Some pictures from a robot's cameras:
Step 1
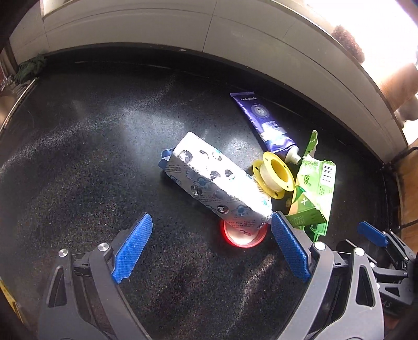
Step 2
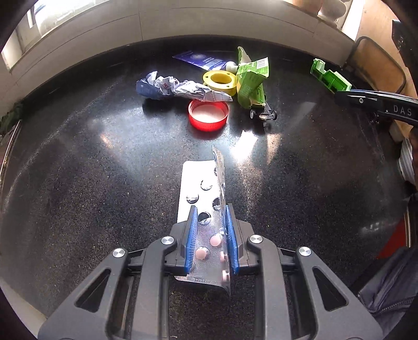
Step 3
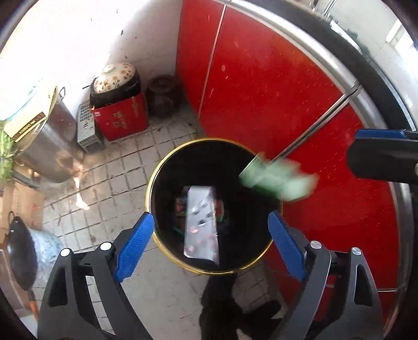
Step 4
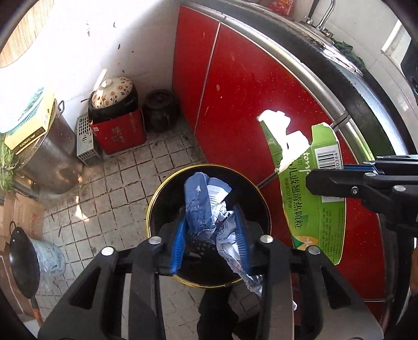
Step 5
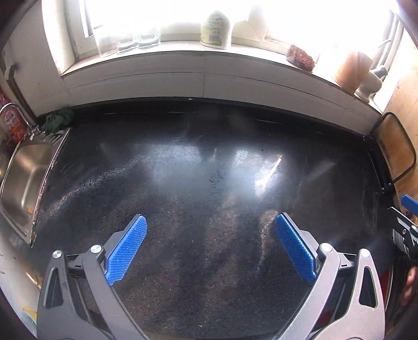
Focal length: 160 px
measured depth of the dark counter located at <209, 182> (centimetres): 31.5
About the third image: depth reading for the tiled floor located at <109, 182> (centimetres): 71.3
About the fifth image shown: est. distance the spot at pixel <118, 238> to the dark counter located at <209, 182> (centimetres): 24.3
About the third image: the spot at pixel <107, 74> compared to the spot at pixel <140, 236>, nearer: spot at pixel <140, 236>
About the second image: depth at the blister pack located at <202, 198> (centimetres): 12.3
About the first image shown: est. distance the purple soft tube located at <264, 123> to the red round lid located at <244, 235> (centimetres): 16.0
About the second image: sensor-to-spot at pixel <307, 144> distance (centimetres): 20.5
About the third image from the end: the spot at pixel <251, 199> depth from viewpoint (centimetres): 37.2
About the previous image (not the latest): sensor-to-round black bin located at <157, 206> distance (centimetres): 29.6
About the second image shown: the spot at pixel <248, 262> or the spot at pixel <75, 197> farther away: spot at pixel <75, 197>
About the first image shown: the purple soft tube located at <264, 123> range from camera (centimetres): 22.3
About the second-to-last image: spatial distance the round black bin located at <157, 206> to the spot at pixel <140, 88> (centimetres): 81.6
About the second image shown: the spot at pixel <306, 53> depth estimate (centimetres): 31.0
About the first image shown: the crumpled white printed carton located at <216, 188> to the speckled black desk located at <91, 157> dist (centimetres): 15.5
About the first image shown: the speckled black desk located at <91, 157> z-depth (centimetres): 15.7
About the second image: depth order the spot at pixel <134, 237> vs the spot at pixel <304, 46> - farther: spot at pixel <304, 46>
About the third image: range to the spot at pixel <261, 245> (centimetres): 27.2
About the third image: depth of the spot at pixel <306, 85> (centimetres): 21.5
